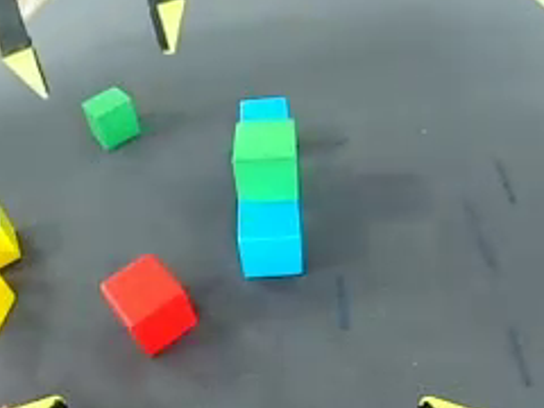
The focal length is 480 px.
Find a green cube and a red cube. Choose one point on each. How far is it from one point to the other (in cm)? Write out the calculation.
Green cube: pixel (268, 168), depth ≈ 22.2 cm
Red cube: pixel (146, 298), depth ≈ 21.0 cm
Difference across the image ≈ 8.1 cm
Depth difference = 22.2 - 21.0 = 1.2 cm
Distance = √(difference across the image² + depth difference²) = √(8.1² + 1.2²) = 8.2 cm
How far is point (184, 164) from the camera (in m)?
0.32
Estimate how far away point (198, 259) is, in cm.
26.0
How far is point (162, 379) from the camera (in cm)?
21.4
